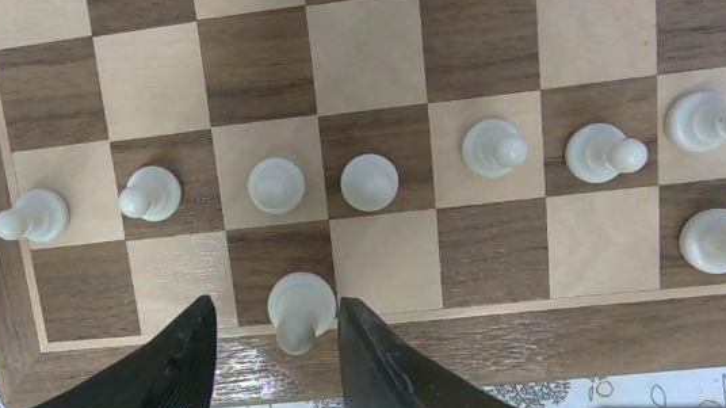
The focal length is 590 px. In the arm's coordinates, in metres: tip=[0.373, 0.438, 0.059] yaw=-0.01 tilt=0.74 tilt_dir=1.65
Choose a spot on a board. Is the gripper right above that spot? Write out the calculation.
Board: pixel (210, 41)
Where the gripper would land: (286, 289)
Gap right in the picture ≈ -0.021 m
Gap up in the picture ≈ 0.071 m
Picture right, in the arm's axes = (cos(yaw), sin(yaw)) = (cos(-0.01), sin(-0.01)) = (1.000, -0.010)
Picture up, in the arm's axes = (-sin(yaw), cos(yaw)) = (0.010, 1.000)
Move = gap right × picture right + gap up × picture up = -0.021 × (1.000, -0.010) + 0.071 × (0.010, 1.000) = (-0.020, 0.071) m
Goal = tip + move = (0.373, 0.438) + (-0.020, 0.071) = (0.353, 0.509) m
Length of the move = √((-0.020)² + 0.071²) = 0.074 m
Lined up (within 0.02 m)? 0.074 ≥ 0.02, so no
